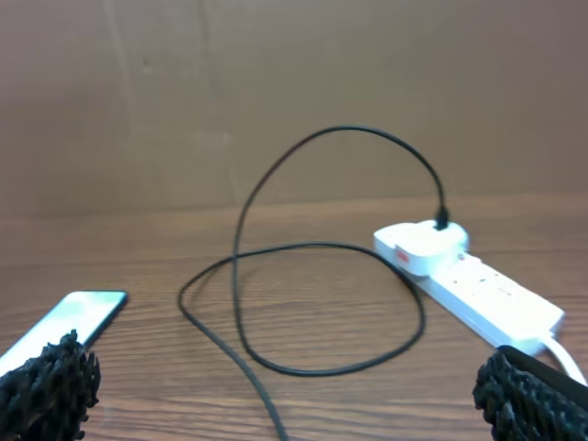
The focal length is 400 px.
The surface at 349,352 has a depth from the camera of 34.1 cm.
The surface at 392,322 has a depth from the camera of 36.8 cm.
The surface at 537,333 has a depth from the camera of 30.6 cm.
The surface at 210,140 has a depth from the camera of 61.6 cm.
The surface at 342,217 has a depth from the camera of 57.6 cm.
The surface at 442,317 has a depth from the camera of 36.6 cm.
